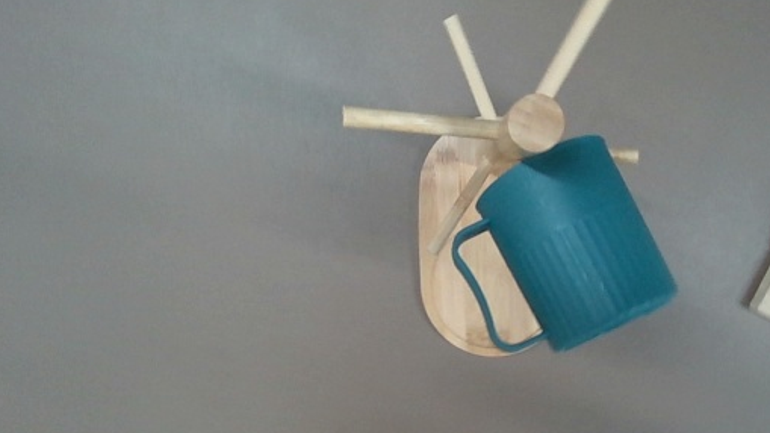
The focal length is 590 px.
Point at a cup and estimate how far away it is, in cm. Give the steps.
Pixel: (563, 221)
Opposite edges: (514, 167), (595, 337)
Apparent span = √((595 - 514)² + (337 - 167)²) = 188 px
Actual span ≈ 9.6 cm
Distance from the camera = focal length × actual span / apparent span = 590 × 9.6 / 188 = 30.1 cm
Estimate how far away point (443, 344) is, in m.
0.566
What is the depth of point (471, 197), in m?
0.408
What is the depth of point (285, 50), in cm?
50.9
